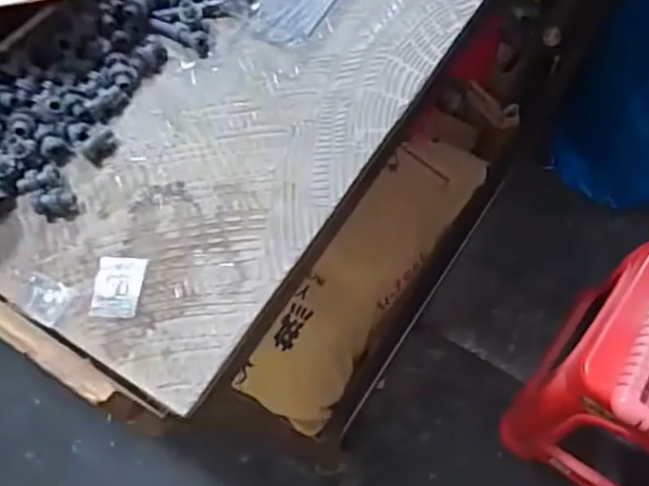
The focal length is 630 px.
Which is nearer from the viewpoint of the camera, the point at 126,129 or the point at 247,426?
the point at 126,129

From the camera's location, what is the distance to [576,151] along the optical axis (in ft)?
4.267

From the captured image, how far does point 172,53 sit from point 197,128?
9.5 centimetres

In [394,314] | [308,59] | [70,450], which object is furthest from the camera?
[70,450]

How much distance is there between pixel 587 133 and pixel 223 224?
37.17 inches

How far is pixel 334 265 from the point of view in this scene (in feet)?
3.857

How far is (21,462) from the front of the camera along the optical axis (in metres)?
1.348

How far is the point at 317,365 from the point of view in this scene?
1147 millimetres

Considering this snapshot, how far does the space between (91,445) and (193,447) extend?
22.2cm

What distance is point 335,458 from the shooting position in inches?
46.38

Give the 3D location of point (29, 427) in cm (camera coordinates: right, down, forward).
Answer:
(-59.9, 38.5, 136.9)

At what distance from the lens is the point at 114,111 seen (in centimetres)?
69.1

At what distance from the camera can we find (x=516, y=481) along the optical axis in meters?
1.099

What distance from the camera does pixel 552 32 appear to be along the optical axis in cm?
119.9

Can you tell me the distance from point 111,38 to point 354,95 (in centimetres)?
26.2

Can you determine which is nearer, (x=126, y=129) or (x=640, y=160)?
(x=126, y=129)

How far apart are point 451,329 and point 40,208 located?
82.3cm

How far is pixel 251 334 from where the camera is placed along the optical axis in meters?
0.581

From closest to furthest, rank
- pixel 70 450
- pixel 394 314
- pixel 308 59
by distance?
pixel 308 59 < pixel 394 314 < pixel 70 450

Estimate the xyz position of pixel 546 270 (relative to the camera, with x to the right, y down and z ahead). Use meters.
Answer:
(0.460, 0.056, 1.248)

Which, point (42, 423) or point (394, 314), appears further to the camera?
point (42, 423)

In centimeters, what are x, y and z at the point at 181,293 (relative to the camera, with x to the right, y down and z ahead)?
(-12.8, 4.9, 60.2)

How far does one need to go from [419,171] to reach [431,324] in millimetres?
310
